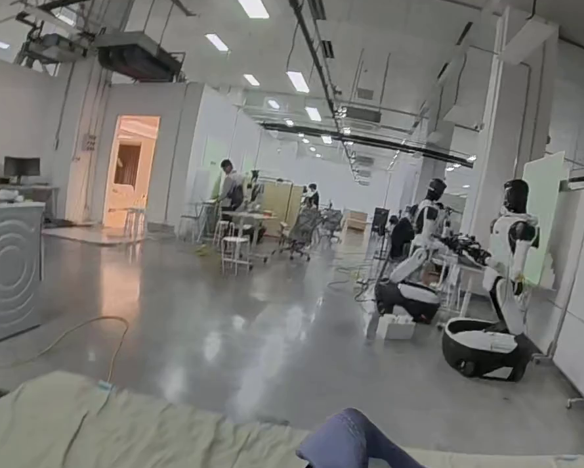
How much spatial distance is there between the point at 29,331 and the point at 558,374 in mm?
4366

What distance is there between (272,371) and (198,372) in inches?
19.09

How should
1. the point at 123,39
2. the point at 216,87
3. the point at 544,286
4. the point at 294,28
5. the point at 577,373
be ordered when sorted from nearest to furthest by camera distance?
the point at 577,373, the point at 544,286, the point at 123,39, the point at 294,28, the point at 216,87

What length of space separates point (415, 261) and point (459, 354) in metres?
1.474

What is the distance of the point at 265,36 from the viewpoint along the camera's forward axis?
6.786 metres

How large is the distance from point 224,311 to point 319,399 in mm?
1632

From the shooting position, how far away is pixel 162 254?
5.488m

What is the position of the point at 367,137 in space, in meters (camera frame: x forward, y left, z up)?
(7.466, -1.483, 2.017)

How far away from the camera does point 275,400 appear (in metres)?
1.934

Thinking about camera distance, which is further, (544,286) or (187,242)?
(187,242)

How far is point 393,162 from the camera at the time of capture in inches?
282.96

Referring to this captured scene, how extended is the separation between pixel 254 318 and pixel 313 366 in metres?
0.985

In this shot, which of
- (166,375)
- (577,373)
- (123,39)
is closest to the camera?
(166,375)

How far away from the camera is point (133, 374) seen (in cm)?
196.8

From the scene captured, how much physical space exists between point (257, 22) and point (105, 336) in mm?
6214

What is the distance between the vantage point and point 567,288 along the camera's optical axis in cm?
285.9

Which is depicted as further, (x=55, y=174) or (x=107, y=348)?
(x=55, y=174)

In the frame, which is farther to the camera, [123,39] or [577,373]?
[123,39]

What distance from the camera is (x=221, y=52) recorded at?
7255mm

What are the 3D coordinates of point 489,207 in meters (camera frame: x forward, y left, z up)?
(5.154, -2.953, 0.489)

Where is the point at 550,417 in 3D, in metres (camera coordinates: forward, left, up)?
(1.892, -1.742, -1.195)

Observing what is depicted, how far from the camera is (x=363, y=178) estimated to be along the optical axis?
286.62 inches

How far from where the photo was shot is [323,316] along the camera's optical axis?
3625 mm
